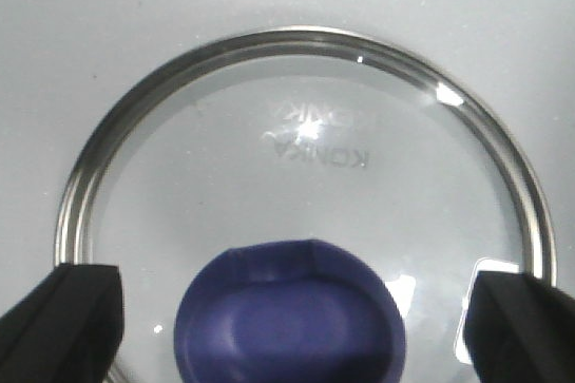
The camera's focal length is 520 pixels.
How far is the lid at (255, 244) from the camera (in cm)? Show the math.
Actual size ≈ 18.1 cm
Endpoints: (56, 243), (552, 247)
Apparent size = √((552 − 56)² + (247 − 243)²) = 496 px
Distance = focal length × actual size ÷ apparent size = 520 × 18.1 ÷ 496 = 19.0 cm
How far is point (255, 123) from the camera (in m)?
0.186
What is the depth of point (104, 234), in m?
0.198
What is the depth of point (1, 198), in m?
0.198
